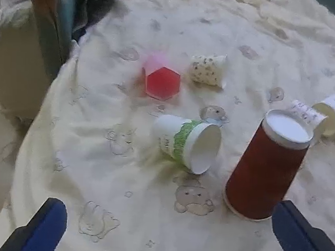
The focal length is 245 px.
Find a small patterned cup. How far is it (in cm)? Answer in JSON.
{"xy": [209, 70], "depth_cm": 45.7}
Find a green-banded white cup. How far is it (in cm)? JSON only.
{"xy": [187, 143], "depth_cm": 30.0}
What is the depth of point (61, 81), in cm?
38.9
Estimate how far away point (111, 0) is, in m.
0.88
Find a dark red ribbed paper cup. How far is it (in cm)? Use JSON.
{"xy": [266, 169], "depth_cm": 24.8}
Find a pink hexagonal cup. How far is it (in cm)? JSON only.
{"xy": [161, 78], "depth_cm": 42.4}
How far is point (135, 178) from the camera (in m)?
0.32
